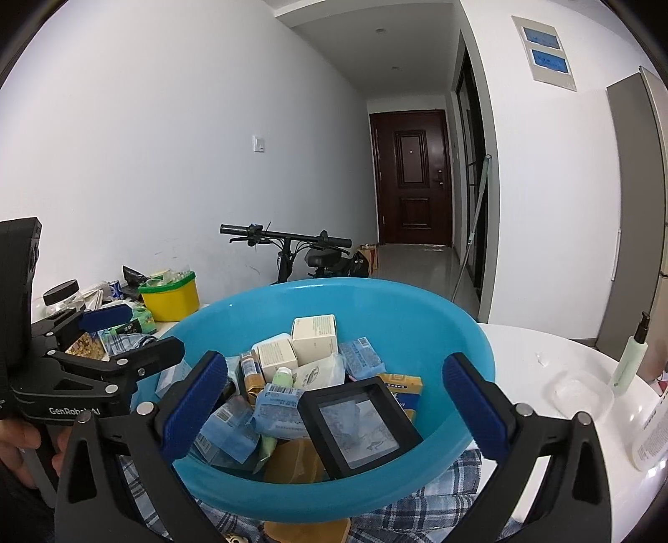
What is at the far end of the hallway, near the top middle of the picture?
It is a dark reddish-brown door.
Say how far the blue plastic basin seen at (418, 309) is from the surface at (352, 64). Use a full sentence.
A straight line from the blue plastic basin seen at (418, 309) to the surface at (352, 64) would be 3.08 m long.
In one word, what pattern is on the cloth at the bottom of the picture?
Plaid
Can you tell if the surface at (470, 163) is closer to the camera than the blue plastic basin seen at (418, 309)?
nope
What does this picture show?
A gripper is held over a blue basin full of small boxes and packets on a white table, with a hallway and a door in the background.
